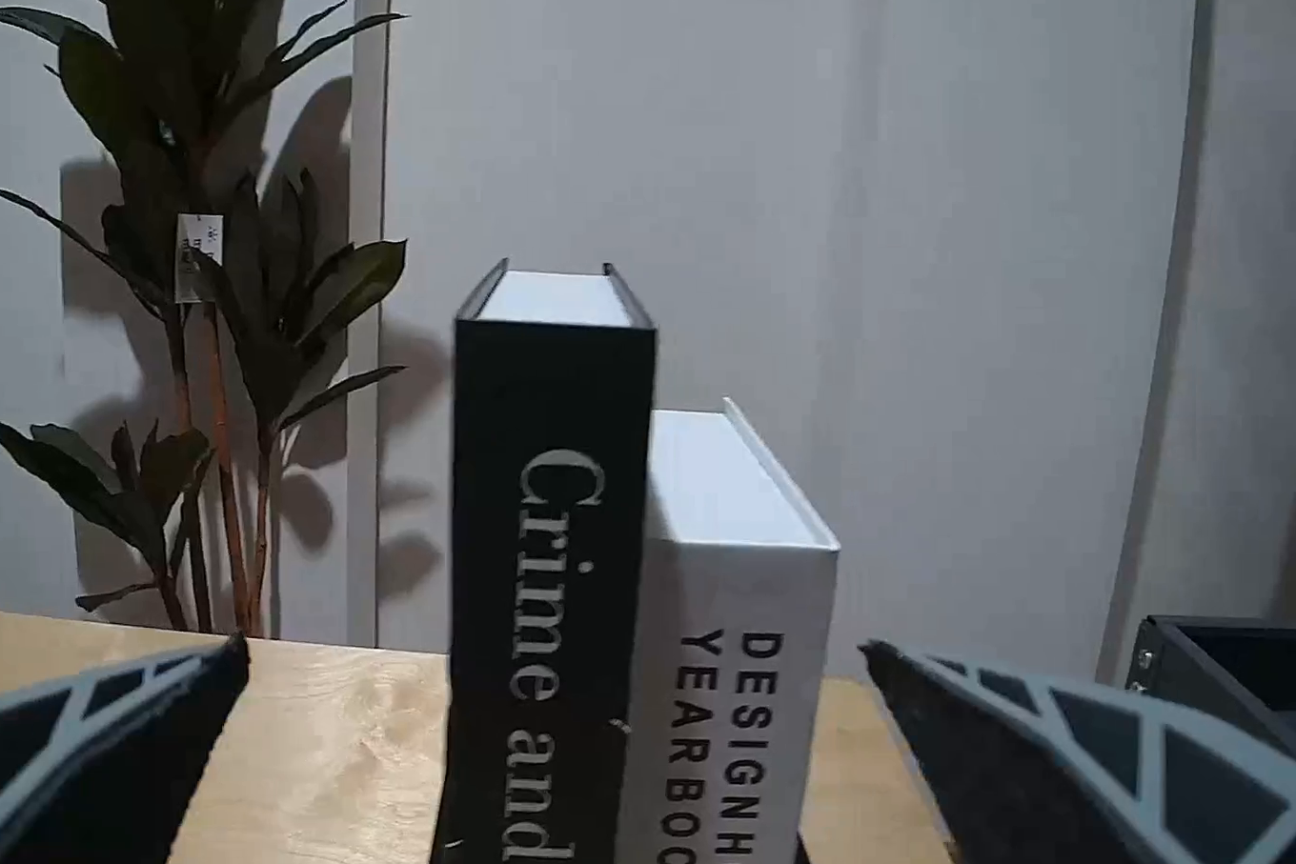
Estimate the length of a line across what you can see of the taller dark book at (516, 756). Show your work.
True size ≈ 3.9 cm
Edge pixels: (446, 753), (624, 762)
Size in the image = √((624 - 446)² + (762 - 753)²) = 178 px
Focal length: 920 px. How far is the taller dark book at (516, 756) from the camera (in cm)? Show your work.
Distance from the camera = focal length · true size / size in the image = 920 · 3.9 / 178 = 20.2 cm
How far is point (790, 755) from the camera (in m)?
0.218
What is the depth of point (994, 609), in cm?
149.7
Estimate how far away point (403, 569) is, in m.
1.760
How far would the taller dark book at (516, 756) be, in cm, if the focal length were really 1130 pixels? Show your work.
Distance from the camera = focal length · true size / size in the image = 1130 · 3.9 / 178 = 24.8 cm
